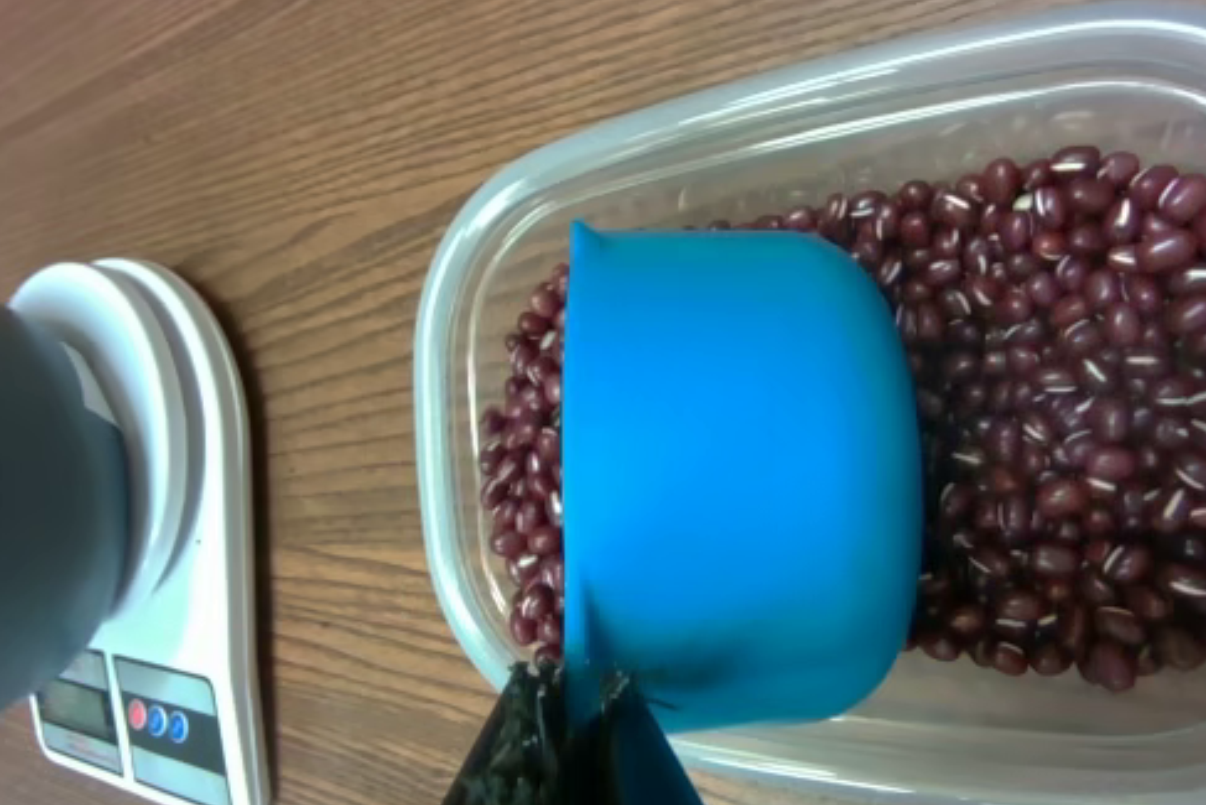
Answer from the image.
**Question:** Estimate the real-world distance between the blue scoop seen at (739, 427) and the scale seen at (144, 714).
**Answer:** I'd say 31.8 centimetres.

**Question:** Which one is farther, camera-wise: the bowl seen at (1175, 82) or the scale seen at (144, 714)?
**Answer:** the scale

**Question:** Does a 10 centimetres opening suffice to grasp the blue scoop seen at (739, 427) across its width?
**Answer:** Yes

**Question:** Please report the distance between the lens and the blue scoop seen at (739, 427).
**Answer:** It's about 10.3 centimetres away.

